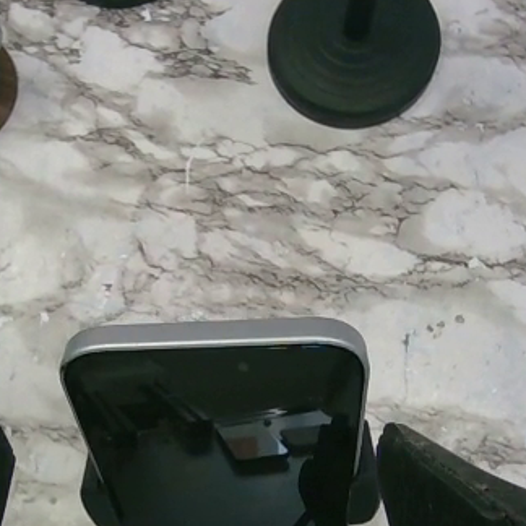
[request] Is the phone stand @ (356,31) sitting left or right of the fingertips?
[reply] Right
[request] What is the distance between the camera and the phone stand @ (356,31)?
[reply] 39.6 centimetres
